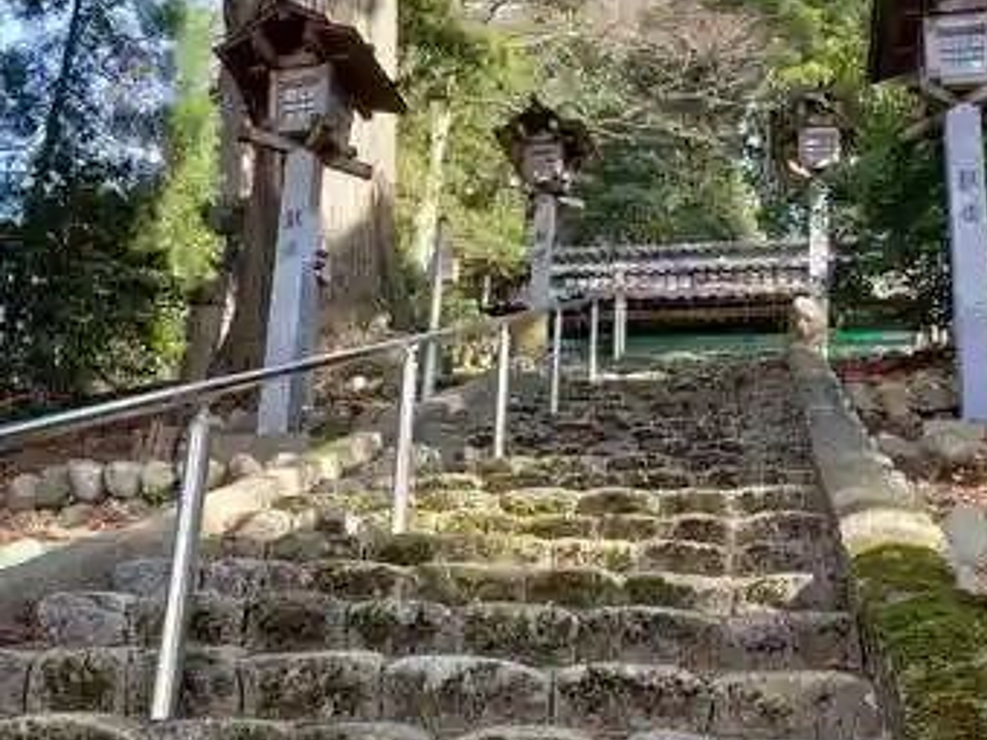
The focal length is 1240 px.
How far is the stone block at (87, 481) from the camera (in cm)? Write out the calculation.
Endpoints: (85, 460), (85, 502)
Physical size ≈ 19.6 cm
Apparent size = 502 - 460 = 42 px
Distance = focal length · physical size / apparent size = 1240 · 19.6 / 42 = 578.7 cm
